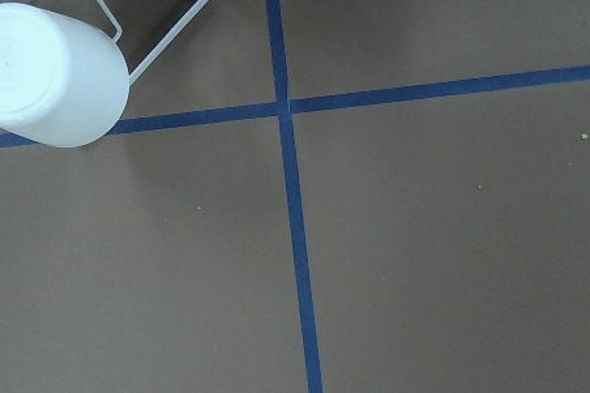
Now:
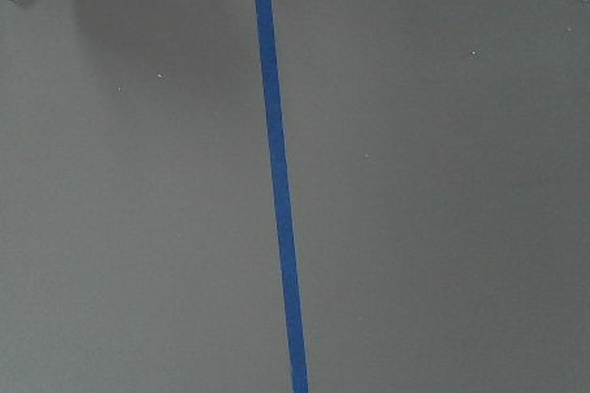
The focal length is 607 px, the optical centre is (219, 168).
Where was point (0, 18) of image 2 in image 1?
[67, 160]
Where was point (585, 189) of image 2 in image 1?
out of view
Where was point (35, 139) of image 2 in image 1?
[95, 261]
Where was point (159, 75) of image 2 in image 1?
[199, 207]
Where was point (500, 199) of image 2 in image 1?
[509, 319]
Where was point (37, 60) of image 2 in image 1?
[96, 195]
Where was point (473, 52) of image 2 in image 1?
[479, 186]
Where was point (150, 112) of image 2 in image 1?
[191, 239]
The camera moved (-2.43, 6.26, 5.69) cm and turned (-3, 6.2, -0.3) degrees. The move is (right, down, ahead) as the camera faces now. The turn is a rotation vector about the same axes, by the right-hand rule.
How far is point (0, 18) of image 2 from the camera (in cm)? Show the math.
In image 1: (67, 160)
Lens distortion: small
Without the rotation = (67, 160) rotated by (3, -6.2, 0.3) degrees = (-5, 126)
Disparity in y = 126 - 18 = 108 px
Pixels from centre = 126 - 168 = -42 px
Depth = (focal length * move down - pixels from centre * move ahead) / disparity = (607 * 6.26 - (-42) * 5.69) / 108 = (3799.82 - (-238.98)) / 108 = 4038.8 / 108 = 37.4 cm
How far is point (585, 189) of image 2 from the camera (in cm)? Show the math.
In image 1: out of view, so can't triangulate
Estimated depth ~ 37.9 cm
